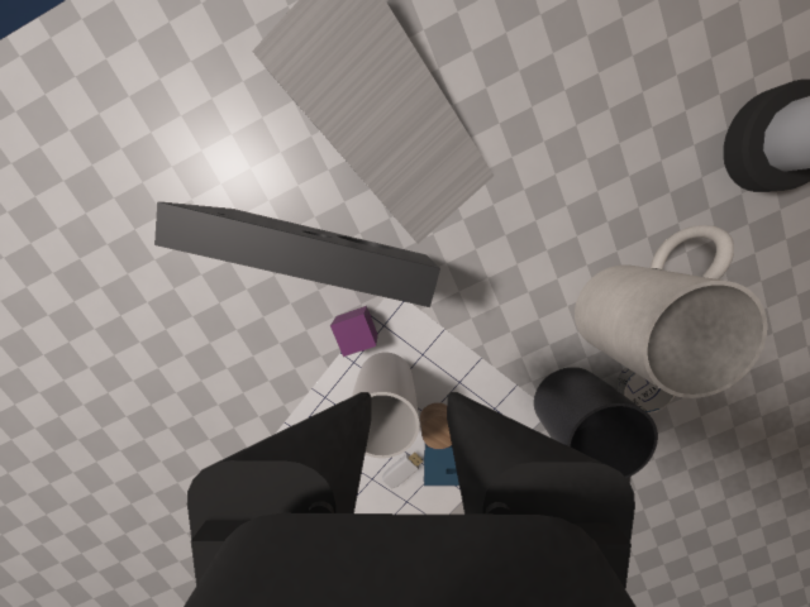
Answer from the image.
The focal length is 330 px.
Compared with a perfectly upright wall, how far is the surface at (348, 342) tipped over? 90°
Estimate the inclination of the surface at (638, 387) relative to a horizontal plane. 0°
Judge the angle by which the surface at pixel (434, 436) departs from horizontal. 0°
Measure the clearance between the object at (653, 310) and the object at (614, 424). 24 mm
